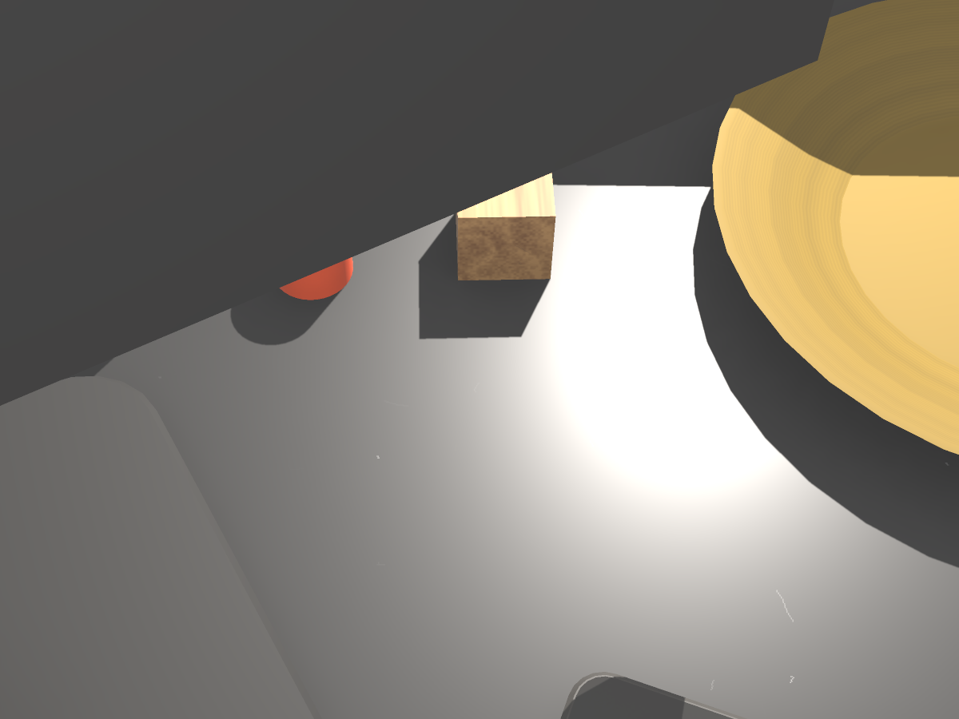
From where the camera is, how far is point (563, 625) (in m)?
0.38

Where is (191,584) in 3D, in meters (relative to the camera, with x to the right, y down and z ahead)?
(-0.079, 0.061, 0.373)

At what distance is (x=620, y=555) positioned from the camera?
392 millimetres

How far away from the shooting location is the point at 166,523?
0.39 metres

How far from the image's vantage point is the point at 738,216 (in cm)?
44.2

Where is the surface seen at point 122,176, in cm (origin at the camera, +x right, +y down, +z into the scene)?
(-6.5, -3.3, 24.9)

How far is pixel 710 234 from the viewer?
465 millimetres

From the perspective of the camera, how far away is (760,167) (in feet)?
1.51

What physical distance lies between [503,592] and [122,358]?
5.67 inches

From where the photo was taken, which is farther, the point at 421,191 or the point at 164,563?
the point at 164,563

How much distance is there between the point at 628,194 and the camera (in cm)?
47.5

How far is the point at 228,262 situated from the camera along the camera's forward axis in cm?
28.1

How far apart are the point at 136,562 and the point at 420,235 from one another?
15.0 centimetres

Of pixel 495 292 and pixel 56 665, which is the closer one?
pixel 56 665

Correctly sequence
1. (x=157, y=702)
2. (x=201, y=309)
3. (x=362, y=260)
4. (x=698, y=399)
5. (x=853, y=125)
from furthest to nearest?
(x=853, y=125) → (x=362, y=260) → (x=698, y=399) → (x=157, y=702) → (x=201, y=309)

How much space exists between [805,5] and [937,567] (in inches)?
6.59

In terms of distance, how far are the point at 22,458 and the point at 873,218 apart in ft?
0.94
